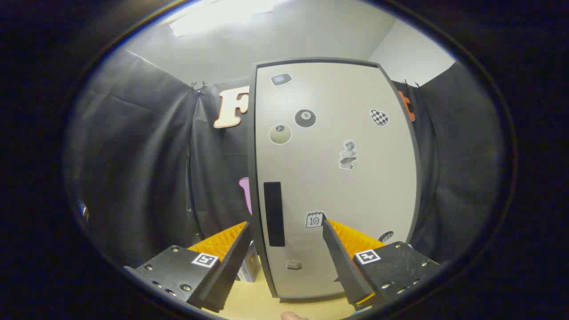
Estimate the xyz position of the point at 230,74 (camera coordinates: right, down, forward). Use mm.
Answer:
(-377, -691, 729)

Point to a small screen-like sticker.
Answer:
(279, 79)

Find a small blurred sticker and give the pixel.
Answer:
(294, 265)

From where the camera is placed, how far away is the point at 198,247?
7.8cm

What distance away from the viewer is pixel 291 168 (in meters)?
0.257

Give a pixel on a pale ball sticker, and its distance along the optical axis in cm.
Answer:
(280, 133), 26.5 cm

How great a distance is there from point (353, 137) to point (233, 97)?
740mm

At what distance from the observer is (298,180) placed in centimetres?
25.3

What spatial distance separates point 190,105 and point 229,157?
49.7 cm

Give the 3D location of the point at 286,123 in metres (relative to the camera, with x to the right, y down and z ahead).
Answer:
(-0.003, -0.092, 0.266)

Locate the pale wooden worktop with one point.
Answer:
(262, 302)

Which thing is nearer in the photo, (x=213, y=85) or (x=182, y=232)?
(x=182, y=232)

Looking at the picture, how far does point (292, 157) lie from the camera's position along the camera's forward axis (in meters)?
0.259

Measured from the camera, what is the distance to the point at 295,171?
25.5 cm

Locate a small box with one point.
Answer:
(249, 267)

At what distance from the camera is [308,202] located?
0.812 ft

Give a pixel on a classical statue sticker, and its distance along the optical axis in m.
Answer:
(348, 155), 0.251 m

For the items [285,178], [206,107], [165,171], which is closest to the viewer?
[285,178]

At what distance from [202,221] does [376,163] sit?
87.3 cm

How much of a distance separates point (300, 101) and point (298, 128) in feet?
0.232

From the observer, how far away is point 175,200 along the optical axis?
58.5 cm

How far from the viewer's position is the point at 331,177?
0.250 m

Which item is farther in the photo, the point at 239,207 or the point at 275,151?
the point at 239,207
